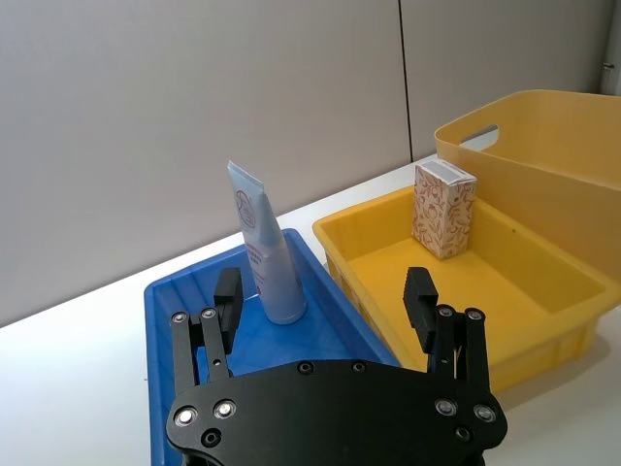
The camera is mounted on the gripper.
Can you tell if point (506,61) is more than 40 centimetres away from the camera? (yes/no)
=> Yes
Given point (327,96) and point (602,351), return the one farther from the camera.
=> Point (327,96)
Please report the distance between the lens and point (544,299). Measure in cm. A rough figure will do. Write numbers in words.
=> Thirty-four centimetres
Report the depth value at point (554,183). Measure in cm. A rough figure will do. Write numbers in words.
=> Thirty-three centimetres
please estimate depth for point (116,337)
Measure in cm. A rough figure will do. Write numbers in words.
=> Forty-two centimetres
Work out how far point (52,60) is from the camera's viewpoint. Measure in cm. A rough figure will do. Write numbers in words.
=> Thirty-six centimetres
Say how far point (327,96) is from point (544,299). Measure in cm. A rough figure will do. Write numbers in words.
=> Thirty-five centimetres
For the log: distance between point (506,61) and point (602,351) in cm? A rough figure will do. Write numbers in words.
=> Fifty-three centimetres
